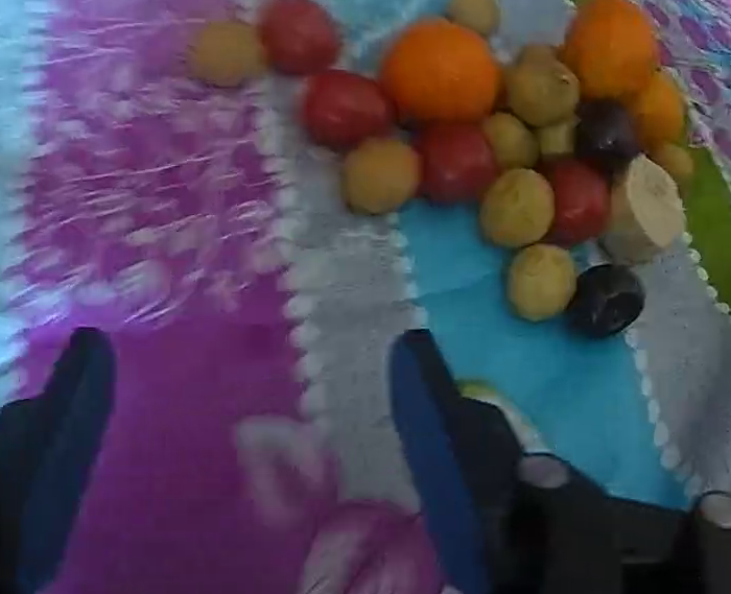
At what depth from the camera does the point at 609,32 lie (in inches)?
8.23

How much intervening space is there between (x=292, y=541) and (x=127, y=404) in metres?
0.05

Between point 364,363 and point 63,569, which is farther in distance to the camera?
point 364,363

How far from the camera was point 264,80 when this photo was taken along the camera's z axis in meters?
0.21

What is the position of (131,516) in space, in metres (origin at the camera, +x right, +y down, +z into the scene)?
(-0.054, 0.055, 0.141)

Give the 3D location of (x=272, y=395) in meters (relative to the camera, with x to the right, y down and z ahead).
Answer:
(-0.024, 0.026, 0.167)

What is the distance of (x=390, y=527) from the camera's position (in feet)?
0.54

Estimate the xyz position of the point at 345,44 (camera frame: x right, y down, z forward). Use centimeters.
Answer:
(-0.6, -9.5, 22.9)

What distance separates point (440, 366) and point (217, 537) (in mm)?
77

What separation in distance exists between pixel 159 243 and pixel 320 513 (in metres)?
0.09

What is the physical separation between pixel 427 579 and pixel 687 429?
0.11 meters

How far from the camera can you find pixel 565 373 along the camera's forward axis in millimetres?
200

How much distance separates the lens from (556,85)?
0.21m

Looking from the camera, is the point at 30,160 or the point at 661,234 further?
the point at 661,234

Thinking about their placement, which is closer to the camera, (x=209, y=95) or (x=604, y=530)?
(x=604, y=530)

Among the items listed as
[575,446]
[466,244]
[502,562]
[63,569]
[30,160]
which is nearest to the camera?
[502,562]

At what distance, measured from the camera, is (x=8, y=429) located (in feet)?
0.27

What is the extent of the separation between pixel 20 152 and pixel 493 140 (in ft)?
0.50

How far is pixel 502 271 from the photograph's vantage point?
210 mm

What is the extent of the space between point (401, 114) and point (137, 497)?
0.14m

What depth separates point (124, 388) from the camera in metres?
0.15

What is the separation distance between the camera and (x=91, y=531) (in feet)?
0.45

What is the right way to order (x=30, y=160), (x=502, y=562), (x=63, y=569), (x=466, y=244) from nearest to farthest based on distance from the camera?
(x=502, y=562), (x=63, y=569), (x=30, y=160), (x=466, y=244)
